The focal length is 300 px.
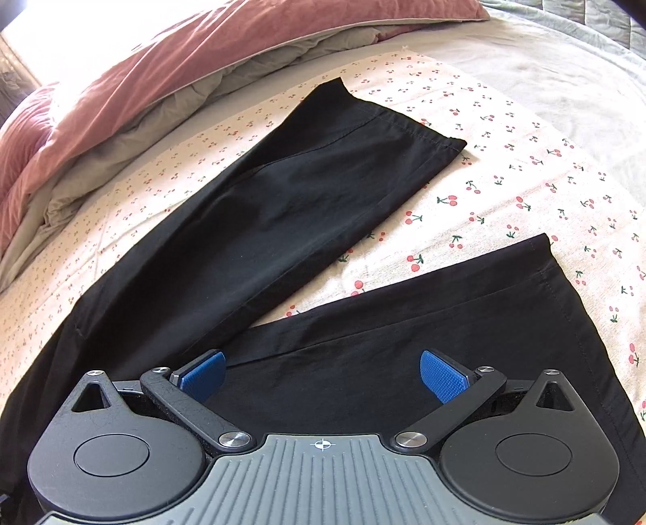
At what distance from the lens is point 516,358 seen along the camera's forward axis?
0.135 metres

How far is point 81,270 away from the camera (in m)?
0.317

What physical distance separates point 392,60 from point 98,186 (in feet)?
1.901

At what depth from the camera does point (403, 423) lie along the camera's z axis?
0.450 ft

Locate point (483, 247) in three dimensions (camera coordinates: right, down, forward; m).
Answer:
(0.102, -0.022, 0.176)

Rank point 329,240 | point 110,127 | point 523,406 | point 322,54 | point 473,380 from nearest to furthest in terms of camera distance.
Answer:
1. point 523,406
2. point 473,380
3. point 329,240
4. point 110,127
5. point 322,54

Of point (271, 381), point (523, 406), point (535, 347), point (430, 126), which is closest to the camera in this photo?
point (523, 406)

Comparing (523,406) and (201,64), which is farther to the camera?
(201,64)

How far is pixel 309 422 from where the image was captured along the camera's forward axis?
15.1 cm

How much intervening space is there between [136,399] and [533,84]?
0.484 metres

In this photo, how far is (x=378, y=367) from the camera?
15.7cm

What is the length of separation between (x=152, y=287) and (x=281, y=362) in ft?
0.472

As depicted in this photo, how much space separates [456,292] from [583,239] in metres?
0.111

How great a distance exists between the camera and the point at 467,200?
199mm

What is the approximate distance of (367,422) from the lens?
143 millimetres

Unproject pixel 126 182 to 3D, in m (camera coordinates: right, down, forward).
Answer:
(-0.333, -0.166, 0.403)

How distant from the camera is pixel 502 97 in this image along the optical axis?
25.8 centimetres

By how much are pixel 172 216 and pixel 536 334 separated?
311 mm

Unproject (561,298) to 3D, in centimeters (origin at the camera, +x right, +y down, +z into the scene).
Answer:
(14.1, 1.0, 14.1)

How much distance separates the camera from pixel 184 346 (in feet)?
0.644

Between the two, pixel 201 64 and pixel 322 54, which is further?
pixel 322 54

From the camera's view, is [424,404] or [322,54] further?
[322,54]

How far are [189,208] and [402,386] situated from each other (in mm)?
237
